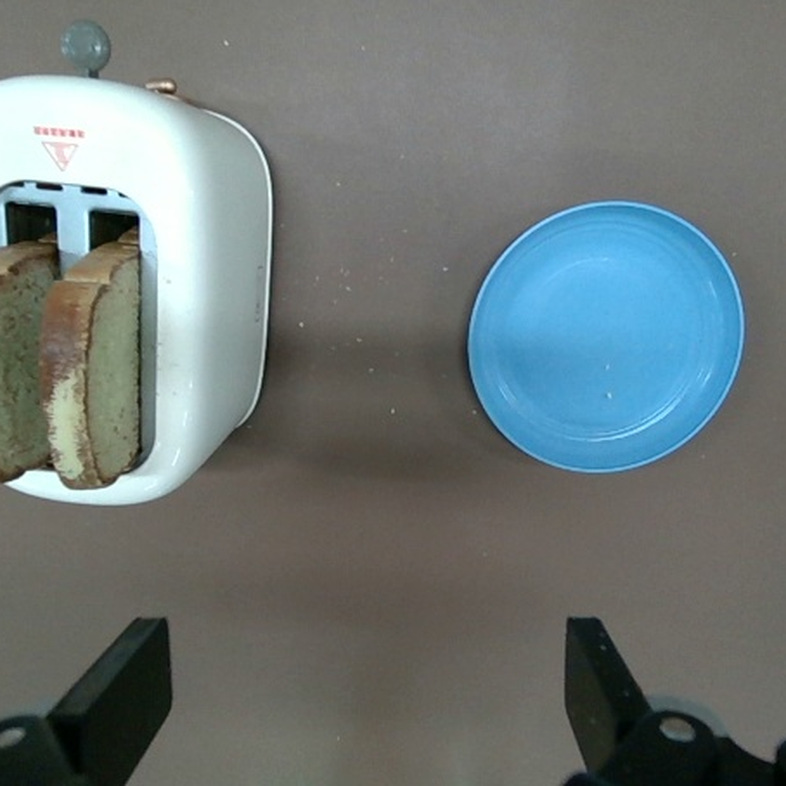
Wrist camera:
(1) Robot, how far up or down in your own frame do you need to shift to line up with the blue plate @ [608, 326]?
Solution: 7.1 cm up
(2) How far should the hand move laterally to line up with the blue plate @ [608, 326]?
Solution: 15.5 cm right
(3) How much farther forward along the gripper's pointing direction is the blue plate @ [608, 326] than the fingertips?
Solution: 34.1 cm
